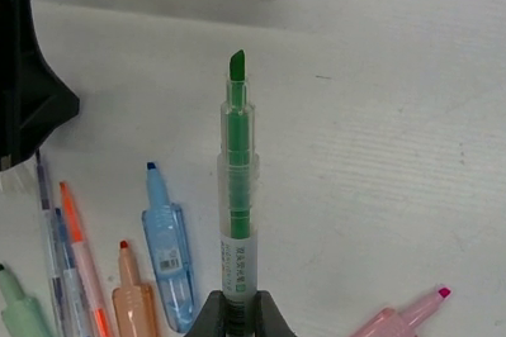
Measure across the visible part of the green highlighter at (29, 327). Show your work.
Real span ≈ 2.6 cm
Edges: (12, 336), (45, 320)
Span in pixels = sqrt((45 - 12)^2 + (336 - 320)^2) = 37 px
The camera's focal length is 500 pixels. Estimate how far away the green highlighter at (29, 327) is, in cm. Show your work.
Depth = focal length * real span / span in pixels = 500 * 2.6 / 37 = 35.1 cm
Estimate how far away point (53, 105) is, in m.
0.31
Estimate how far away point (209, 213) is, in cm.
32.9
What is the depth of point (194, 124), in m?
0.33
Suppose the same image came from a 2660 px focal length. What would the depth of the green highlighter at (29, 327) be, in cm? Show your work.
Depth = focal length * real span / span in pixels = 2660 * 2.6 / 37 = 186.9 cm
